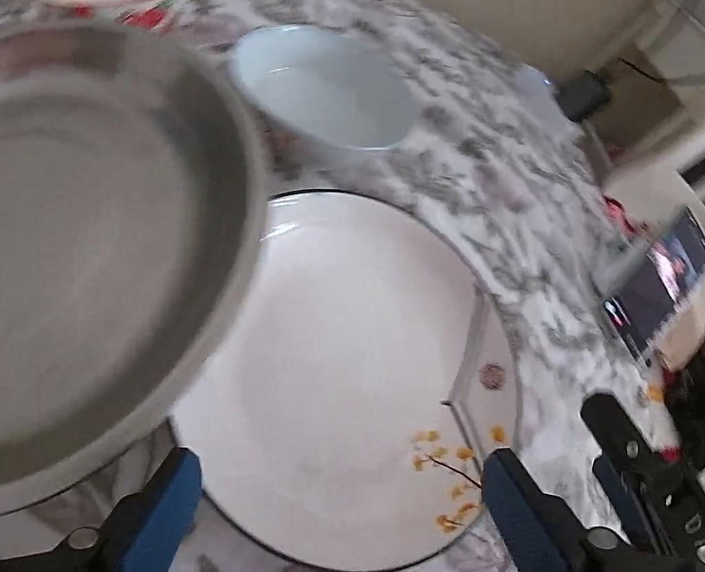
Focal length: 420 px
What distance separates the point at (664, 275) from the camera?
12.5 in
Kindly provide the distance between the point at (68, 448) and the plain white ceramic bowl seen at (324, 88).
9.8 in
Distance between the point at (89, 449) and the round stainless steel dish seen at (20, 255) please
3.8 in
